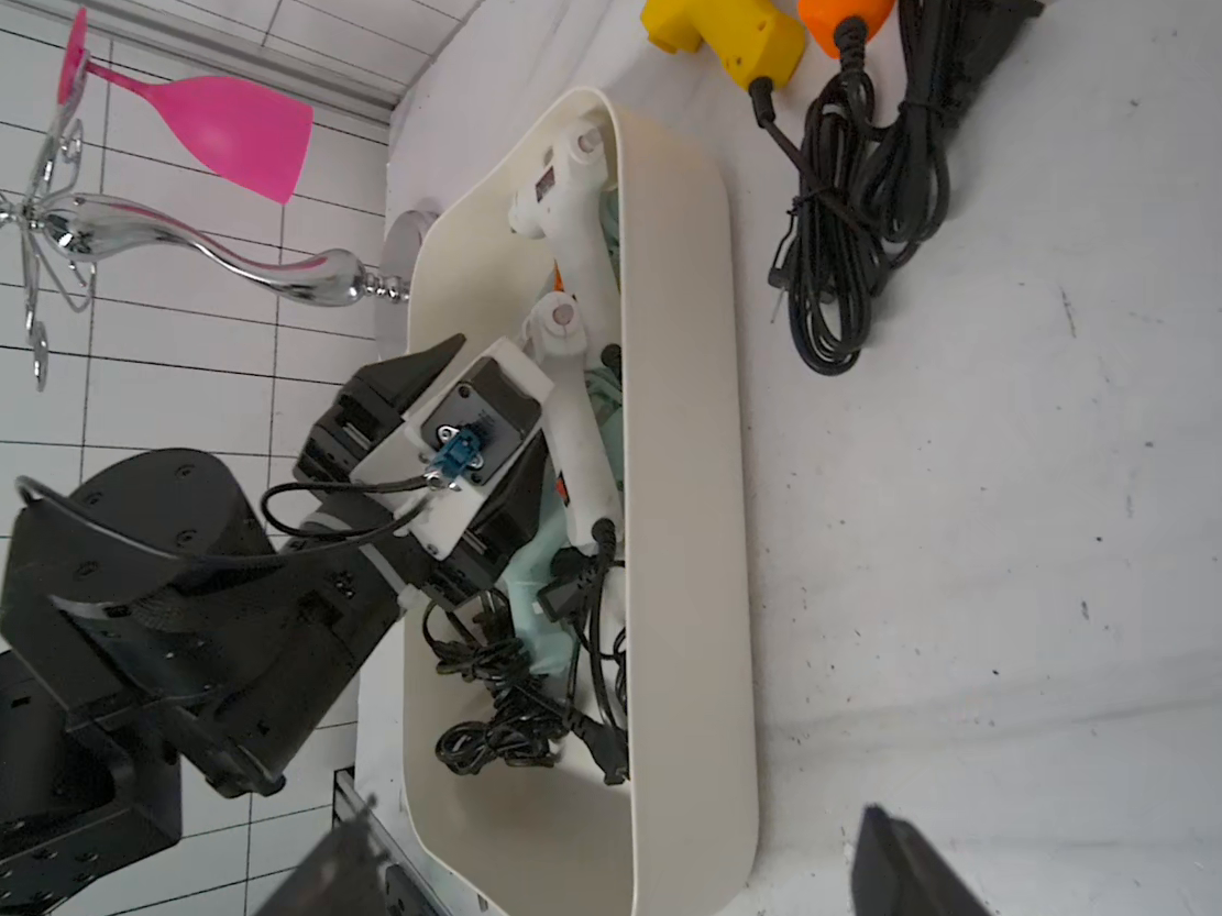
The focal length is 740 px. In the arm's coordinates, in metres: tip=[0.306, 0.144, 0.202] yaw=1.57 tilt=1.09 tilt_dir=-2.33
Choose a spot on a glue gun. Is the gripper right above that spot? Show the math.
Glue gun: pixel (711, 7)
Where the gripper would land: (1176, 725)
Error right in the picture ≈ -0.143 m
Error up in the picture ≈ 0.288 m
Picture right, in the arm's axes = (cos(yaw), sin(yaw)) = (cos(1.57), sin(1.57)) = (0.001, 1.000)
Picture up, in the arm's axes = (-sin(yaw), cos(yaw)) = (-1.000, 0.001)
Move = error right * picture right + error up * picture up = -0.143 * (0.001, 1.000) + 0.288 * (-1.000, 0.001) = (-0.288, -0.143) m
Goal = tip + move = (0.306, 0.144) + (-0.288, -0.143) = (0.018, 0.001) m
Length of the move = sqrt((-0.288)^2 + (-0.143)^2) = 0.322 m
Lined up (within 0.02 m)? 0.322 >= 0.02, so no
